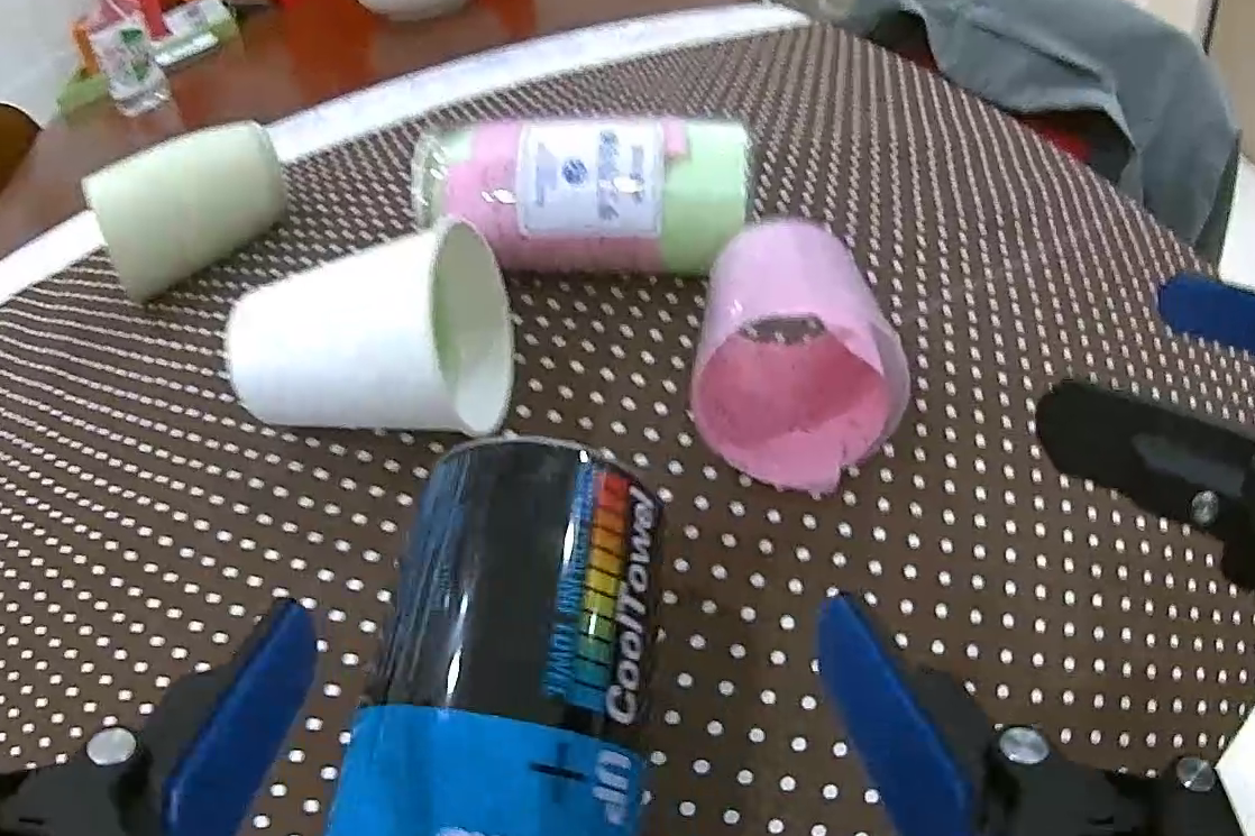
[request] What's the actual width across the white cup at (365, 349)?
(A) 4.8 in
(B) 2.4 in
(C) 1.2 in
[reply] B
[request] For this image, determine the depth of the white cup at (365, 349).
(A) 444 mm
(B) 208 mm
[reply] B
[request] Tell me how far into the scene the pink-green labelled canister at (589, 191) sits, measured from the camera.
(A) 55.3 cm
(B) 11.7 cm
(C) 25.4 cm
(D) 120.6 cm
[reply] C
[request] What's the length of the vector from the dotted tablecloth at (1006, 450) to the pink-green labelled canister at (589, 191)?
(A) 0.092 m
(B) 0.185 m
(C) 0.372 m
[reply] B
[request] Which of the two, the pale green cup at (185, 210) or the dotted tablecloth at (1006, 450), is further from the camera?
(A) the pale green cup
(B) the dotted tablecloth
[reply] A
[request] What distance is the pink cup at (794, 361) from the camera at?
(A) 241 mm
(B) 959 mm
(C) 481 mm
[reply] A
